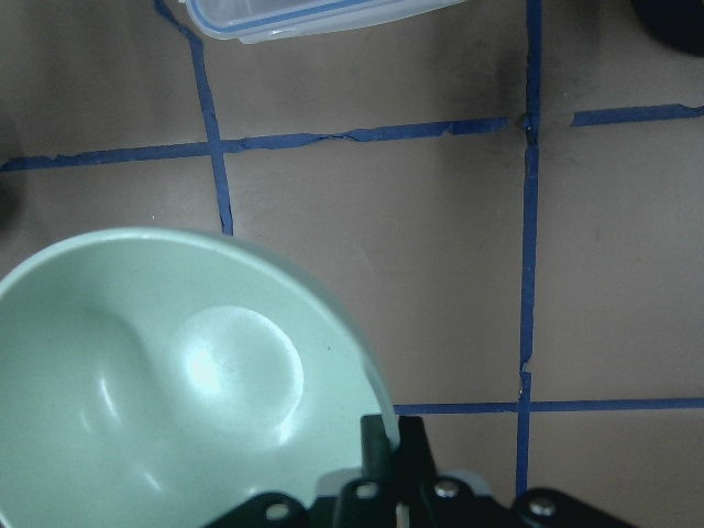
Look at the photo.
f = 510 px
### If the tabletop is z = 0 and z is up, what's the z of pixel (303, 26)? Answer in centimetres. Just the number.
7.0

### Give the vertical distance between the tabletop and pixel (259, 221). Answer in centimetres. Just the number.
0.0

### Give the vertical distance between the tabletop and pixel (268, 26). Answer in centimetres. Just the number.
7.4

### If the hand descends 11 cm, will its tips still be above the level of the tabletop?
yes

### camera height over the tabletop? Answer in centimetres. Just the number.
38.7

